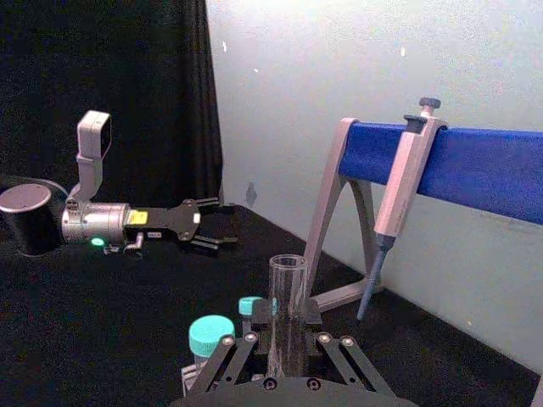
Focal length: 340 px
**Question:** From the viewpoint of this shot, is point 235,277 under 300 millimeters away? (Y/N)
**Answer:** N

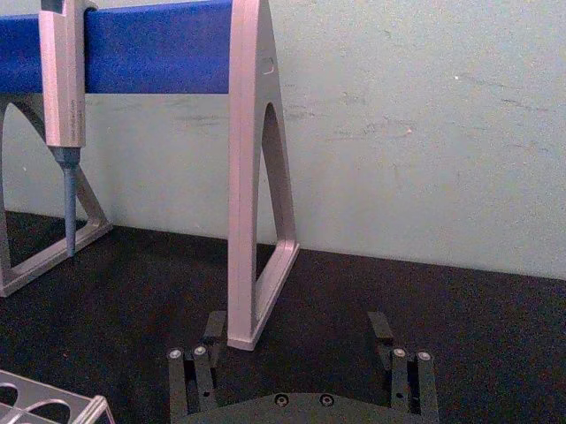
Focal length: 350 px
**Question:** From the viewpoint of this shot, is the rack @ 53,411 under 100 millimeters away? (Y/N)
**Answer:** N

